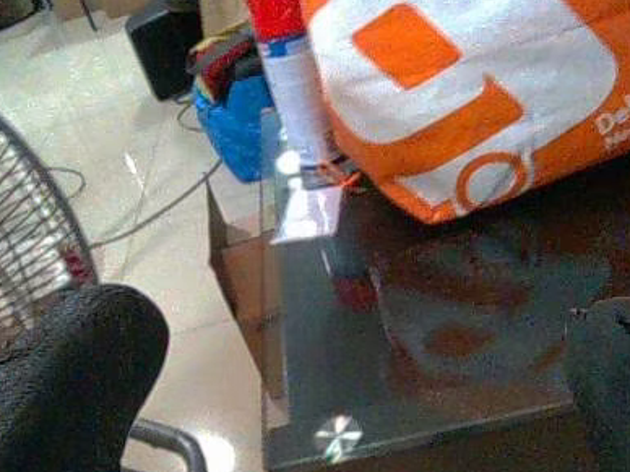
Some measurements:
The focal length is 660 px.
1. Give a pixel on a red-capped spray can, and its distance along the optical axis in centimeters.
column 288, row 65, 59.3 cm
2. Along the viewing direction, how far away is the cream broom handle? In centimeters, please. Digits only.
not in frame
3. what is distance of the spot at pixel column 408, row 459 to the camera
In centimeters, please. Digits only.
38.3
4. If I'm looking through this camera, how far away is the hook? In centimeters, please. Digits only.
can't see any hook
